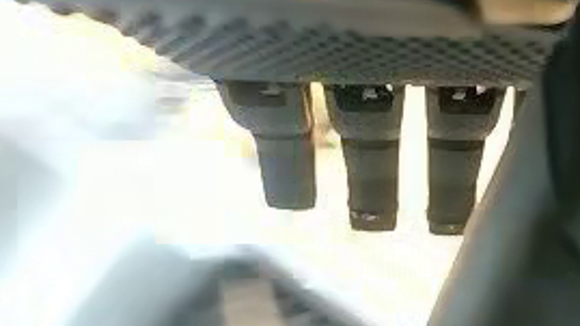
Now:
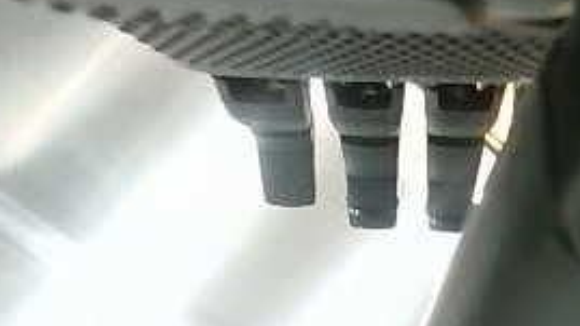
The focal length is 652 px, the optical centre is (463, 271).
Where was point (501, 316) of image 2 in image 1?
on the gripper
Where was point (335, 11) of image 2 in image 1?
on the gripper
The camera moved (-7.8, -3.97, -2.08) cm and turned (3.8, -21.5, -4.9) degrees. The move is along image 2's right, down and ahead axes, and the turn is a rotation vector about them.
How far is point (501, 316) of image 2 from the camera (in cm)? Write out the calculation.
Match in image 1: it moves with the camera, so can't triangulate
Estimated depth ≈ 6.5 cm
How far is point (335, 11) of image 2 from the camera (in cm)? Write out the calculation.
Match in image 1: it moves with the camera, so can't triangulate
Estimated depth ≈ 6.1 cm
